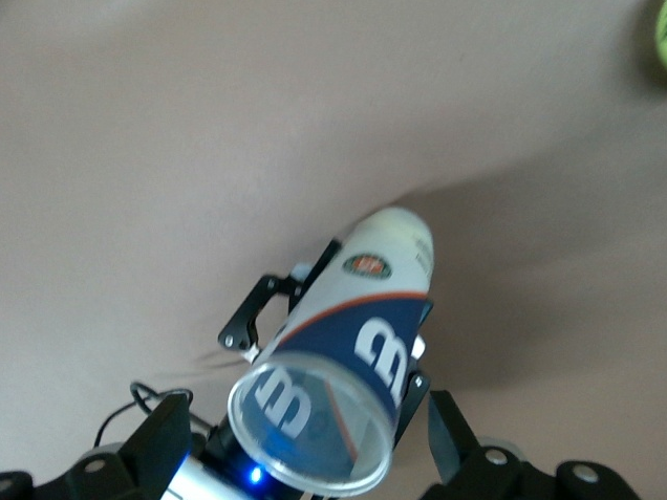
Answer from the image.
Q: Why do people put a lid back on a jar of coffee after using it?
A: The lid keeps out air and moisture so the coffee stays fresh longer.
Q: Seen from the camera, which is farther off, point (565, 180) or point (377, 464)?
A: It's point (565, 180).
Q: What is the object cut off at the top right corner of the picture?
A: a yellow-green round object, perhaps a ball
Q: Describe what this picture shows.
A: A black robot gripper is around a white and blue cylindrical container with a clear end, against a plain beige surface.
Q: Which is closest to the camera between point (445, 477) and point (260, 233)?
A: The closer one is point (445, 477).
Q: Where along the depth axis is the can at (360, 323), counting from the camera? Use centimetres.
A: Estimated at 17.4 cm.
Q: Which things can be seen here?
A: a white and blue cylindrical container, a black gripper, a cable, a blue light, part of a yellow-green round object
